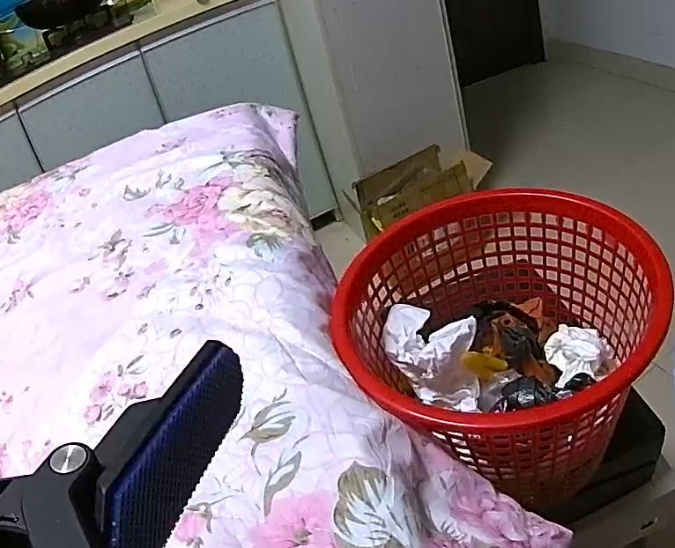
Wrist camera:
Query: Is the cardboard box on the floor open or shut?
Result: The cardboard box is open, with its flaps sticking up.
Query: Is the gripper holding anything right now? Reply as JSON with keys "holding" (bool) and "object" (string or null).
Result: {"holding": false, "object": null}
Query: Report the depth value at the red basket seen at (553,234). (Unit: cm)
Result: 37.7 cm.
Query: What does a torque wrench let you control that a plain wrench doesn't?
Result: How tightly a fastener is turned
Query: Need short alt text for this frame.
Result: A gripper finger over a pink floral cloth, next to a red plastic basket with crumpled waste in it.
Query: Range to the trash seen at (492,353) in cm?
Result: 37.3 cm.
